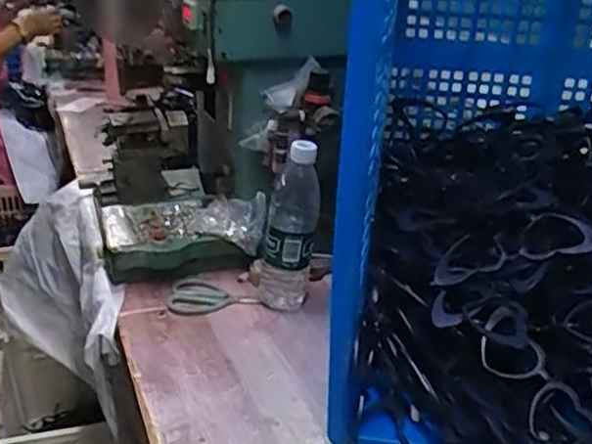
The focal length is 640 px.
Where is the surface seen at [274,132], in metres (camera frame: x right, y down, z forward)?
(-0.030, -0.124, 0.891)

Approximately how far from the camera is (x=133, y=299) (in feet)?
2.87

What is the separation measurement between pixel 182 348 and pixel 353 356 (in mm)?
271

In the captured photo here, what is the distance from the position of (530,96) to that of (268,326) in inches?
18.58

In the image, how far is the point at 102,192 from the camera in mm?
1046

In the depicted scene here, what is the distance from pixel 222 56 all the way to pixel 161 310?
13.76 inches

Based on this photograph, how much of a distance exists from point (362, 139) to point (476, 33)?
0.41 m

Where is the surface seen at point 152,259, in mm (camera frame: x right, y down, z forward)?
(-200, 52, 895)

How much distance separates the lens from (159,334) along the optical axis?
0.81 metres

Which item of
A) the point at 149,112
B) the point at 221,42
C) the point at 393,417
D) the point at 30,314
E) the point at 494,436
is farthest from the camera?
the point at 30,314

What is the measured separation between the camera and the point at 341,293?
0.58 meters

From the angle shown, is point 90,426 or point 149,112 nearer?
point 149,112

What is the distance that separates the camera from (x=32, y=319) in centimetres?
137.5

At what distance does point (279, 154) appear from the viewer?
90.0cm

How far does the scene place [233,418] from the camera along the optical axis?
2.228ft

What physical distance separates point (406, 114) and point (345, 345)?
1.346ft

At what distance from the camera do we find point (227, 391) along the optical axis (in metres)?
0.72

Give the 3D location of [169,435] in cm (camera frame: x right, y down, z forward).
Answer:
(-12.9, 21.9, 65.8)

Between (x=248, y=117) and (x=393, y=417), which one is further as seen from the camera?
(x=248, y=117)

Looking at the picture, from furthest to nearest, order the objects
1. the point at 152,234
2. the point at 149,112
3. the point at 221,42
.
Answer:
the point at 149,112 > the point at 152,234 > the point at 221,42

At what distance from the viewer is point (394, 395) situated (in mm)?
687

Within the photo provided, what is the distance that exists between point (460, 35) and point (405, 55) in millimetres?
75

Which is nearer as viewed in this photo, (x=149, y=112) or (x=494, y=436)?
(x=494, y=436)
